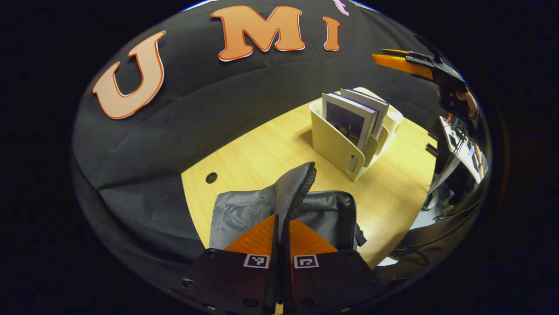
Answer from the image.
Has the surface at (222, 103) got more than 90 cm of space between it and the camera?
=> no
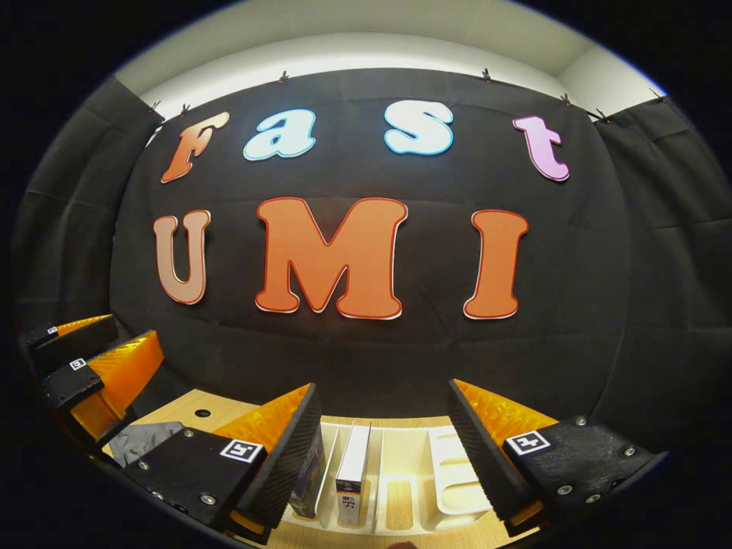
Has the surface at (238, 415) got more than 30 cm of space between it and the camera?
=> yes
